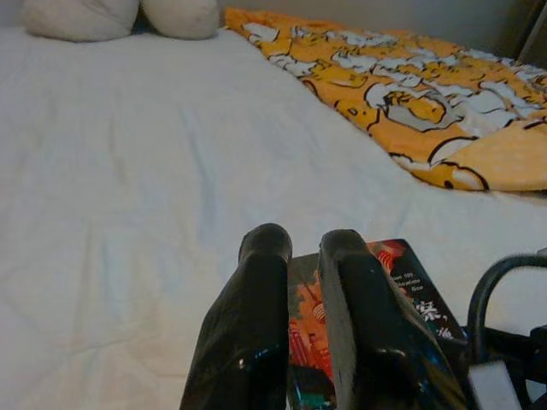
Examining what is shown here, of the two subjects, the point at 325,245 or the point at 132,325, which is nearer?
the point at 325,245

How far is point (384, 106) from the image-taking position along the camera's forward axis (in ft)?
2.074

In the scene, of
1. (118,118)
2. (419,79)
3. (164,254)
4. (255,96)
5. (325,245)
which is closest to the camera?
(325,245)

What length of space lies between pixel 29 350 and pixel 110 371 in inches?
2.23

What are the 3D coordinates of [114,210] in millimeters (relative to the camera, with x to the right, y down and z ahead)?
(-161, 4, 349)

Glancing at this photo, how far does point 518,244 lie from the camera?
0.370 m

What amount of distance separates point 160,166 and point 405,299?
397 mm

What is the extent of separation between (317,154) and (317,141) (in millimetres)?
40

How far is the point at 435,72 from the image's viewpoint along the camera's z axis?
2.856 ft

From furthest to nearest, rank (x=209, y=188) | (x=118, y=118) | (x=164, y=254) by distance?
(x=118, y=118), (x=209, y=188), (x=164, y=254)

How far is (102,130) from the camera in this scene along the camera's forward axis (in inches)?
19.07

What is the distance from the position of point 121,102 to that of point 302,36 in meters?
0.645

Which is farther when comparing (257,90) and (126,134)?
(257,90)

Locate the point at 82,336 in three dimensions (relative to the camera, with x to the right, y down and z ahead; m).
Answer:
(-0.133, 0.089, 0.240)

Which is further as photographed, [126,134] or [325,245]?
[126,134]

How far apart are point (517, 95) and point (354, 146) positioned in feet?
1.674

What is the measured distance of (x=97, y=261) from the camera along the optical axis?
29.3cm

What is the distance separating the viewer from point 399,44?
3.624 feet

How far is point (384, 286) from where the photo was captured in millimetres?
69

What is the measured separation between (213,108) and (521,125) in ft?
1.584

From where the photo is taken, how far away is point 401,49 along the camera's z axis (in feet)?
3.427

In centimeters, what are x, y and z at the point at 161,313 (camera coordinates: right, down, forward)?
(-8.5, 8.0, 26.1)

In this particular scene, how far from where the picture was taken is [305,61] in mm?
835
